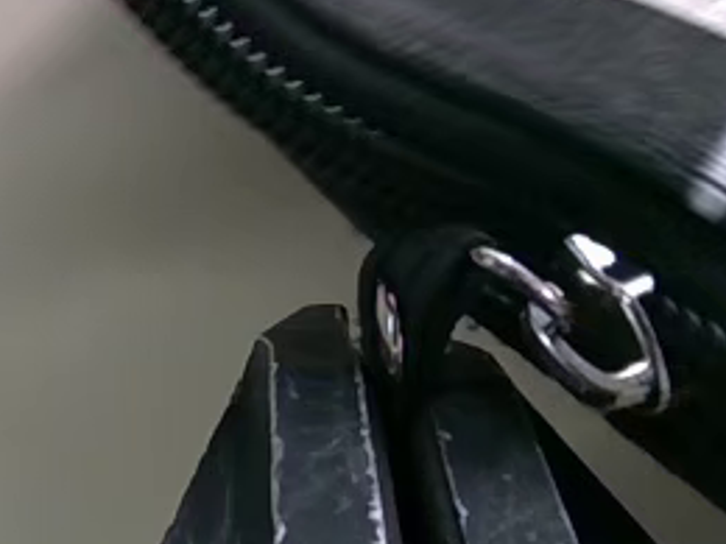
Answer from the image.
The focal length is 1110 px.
lens-to-point at (540, 439) distance (centimetres) ... 7.7
the pull strap at (417, 299) camera range (centimetres) ... 8.1
the point at (314, 40) camera depth (centimetres) ... 8.4
the point at (389, 232) depth (centimetres) ... 8.5
